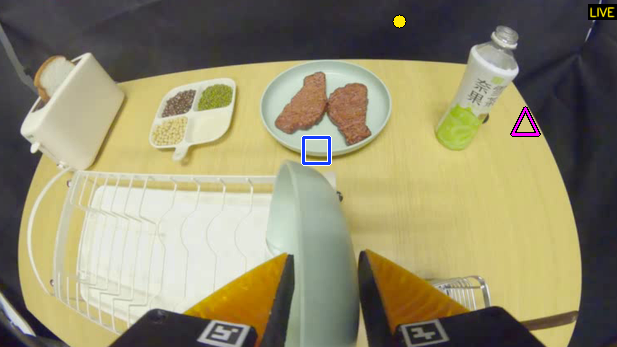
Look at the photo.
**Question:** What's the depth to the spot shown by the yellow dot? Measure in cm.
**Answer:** Judging by eye, the spot shown by the yellow dot is 48 cm from the camera.

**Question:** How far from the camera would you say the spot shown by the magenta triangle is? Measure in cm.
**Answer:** The estimated depth of the spot shown by the magenta triangle from the camera is 36 cm.

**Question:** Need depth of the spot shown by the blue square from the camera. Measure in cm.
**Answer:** The distance between the lens and the spot shown by the blue square is 36 cm.

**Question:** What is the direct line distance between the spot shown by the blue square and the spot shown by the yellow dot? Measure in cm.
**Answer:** As the crow flies, the spot shown by the blue square to the spot shown by the yellow dot is 42 cm.

